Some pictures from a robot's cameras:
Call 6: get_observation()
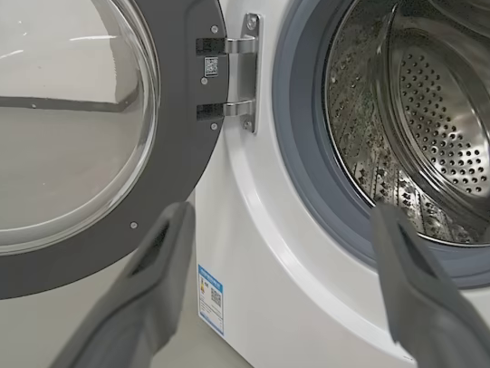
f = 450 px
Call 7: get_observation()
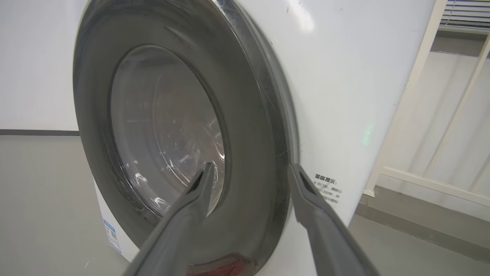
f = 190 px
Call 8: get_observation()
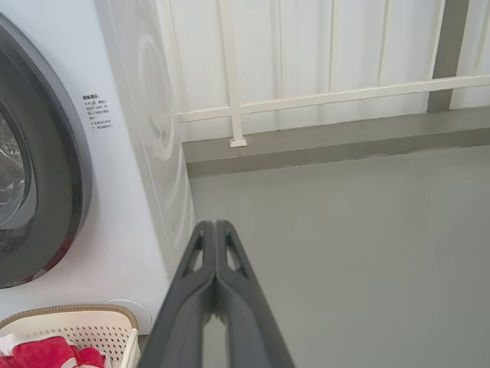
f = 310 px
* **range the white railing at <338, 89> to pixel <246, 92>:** 37.1 cm
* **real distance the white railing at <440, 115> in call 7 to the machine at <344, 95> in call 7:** 97.4 cm
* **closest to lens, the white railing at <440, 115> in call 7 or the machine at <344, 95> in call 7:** the machine
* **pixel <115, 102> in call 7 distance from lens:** 36.2 cm
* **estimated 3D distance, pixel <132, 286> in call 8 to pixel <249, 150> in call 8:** 81.5 cm
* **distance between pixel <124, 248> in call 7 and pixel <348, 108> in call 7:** 66.9 cm
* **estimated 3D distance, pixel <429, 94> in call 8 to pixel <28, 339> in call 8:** 160.8 cm
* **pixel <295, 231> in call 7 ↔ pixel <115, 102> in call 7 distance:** 38.6 cm
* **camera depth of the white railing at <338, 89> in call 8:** 131.3 cm
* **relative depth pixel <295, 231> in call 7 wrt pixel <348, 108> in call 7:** 6.2 cm
